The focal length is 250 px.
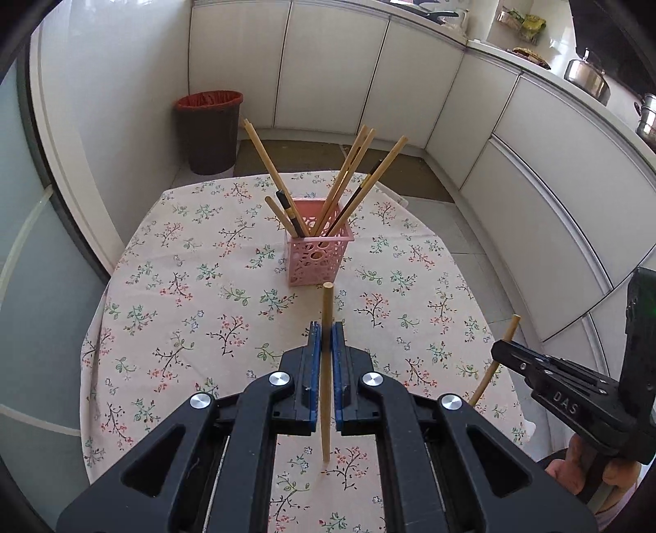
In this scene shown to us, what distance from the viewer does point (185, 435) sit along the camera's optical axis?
0.050m

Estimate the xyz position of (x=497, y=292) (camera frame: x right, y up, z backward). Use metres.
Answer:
(0.640, -0.090, -0.799)

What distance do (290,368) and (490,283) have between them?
0.965m

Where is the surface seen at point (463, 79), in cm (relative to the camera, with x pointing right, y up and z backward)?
(63.2, 87.8, -80.2)

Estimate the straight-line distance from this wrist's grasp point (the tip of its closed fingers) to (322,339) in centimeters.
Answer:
1.1

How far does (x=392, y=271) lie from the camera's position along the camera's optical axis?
0.408 m

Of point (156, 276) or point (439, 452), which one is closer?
point (439, 452)

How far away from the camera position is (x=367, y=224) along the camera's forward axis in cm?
46.5

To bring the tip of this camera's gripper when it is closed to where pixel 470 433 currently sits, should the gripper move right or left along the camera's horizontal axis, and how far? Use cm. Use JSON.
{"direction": "right", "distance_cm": 4.2}

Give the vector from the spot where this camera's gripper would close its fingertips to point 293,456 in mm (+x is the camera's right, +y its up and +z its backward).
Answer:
(-38, -174, -92)

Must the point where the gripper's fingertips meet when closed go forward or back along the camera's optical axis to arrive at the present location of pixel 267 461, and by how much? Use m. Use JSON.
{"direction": "back", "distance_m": 0.080}

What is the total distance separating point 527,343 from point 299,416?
3.150 ft

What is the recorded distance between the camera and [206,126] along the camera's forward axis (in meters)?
0.705

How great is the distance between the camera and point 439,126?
106.4cm

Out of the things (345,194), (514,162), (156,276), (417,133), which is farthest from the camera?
(417,133)

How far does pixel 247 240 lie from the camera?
390 mm

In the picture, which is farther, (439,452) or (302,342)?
(302,342)

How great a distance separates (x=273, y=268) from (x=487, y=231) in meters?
0.884

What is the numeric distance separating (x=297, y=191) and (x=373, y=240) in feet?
0.560

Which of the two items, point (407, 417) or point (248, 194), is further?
point (248, 194)

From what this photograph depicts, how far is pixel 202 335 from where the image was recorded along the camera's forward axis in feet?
0.938

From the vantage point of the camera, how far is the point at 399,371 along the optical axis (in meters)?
0.307

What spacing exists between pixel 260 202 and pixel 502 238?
85.0 centimetres

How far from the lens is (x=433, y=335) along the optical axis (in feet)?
1.140

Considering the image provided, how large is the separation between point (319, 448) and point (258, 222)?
349 mm

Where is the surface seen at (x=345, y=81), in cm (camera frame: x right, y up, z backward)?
(7.7, 81.1, -88.1)

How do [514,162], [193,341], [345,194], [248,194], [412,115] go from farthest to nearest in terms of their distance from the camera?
[412,115]
[514,162]
[345,194]
[248,194]
[193,341]
